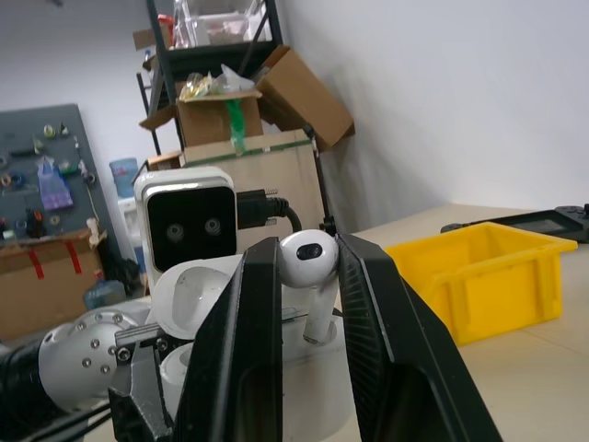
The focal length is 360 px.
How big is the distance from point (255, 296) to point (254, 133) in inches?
42.00

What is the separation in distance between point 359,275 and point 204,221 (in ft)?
0.350

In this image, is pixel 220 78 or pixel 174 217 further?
pixel 220 78

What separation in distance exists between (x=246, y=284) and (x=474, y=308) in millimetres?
322

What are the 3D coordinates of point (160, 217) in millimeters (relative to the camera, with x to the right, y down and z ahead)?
(-56, -1, 158)

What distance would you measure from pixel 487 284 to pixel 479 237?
0.135m

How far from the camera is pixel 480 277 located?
32.4 centimetres

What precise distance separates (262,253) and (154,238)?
0.095m

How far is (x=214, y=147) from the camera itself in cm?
104.6

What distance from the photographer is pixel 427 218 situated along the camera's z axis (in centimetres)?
81.4

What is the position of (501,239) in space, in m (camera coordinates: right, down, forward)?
(0.247, 0.022, 0.419)

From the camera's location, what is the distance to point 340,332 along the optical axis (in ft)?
0.347

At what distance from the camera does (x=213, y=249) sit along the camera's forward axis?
0.565 ft

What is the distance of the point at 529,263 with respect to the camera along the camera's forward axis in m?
0.331

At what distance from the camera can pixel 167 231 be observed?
16.1 centimetres

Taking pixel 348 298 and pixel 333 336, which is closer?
pixel 348 298

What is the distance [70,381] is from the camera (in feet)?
0.706

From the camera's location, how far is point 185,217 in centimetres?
16.2

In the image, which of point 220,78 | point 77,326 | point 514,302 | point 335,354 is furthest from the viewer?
point 220,78

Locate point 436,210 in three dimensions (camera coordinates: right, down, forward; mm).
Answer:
(353, -26, 867)

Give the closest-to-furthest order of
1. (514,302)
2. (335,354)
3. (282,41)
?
(335,354) < (514,302) < (282,41)

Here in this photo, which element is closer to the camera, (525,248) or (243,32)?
(525,248)

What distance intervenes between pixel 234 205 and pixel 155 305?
0.057 m
